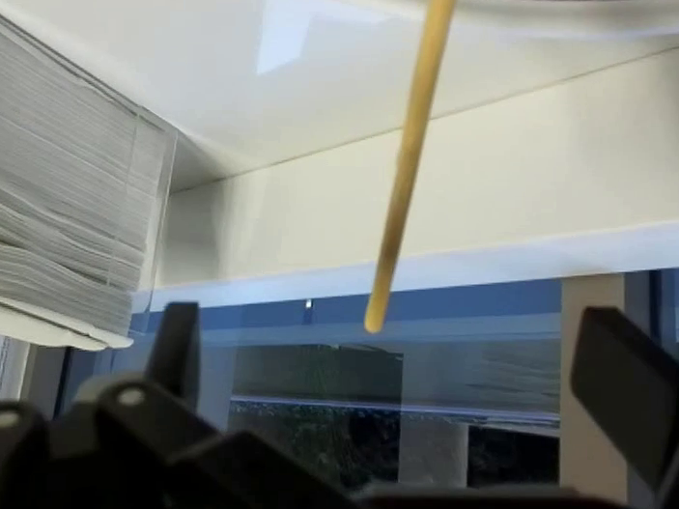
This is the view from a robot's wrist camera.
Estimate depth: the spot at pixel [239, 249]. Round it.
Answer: 65 centimetres from the camera.
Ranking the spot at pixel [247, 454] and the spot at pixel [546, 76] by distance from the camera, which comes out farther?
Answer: That would be the spot at pixel [546, 76].
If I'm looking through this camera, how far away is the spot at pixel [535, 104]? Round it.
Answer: About 48 centimetres.
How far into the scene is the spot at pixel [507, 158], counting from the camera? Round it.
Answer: Looks like 49 centimetres.
